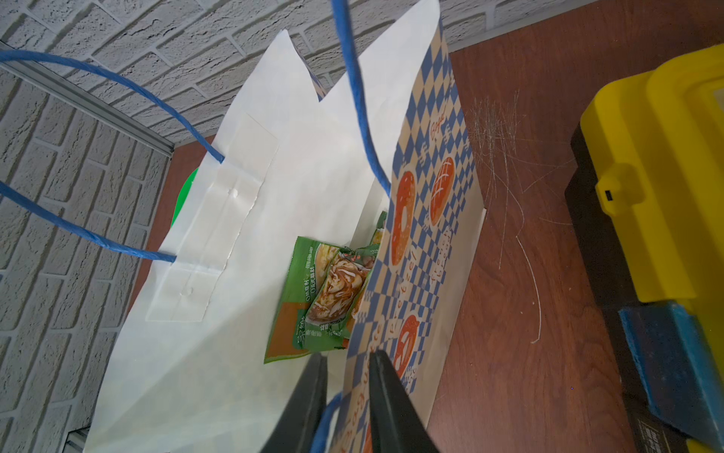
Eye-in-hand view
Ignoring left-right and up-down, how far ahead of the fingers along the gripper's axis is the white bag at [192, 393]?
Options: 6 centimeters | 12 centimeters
6 centimeters
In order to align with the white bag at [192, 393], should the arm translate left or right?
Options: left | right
left
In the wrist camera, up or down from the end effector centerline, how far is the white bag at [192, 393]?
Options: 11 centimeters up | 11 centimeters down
11 centimeters down
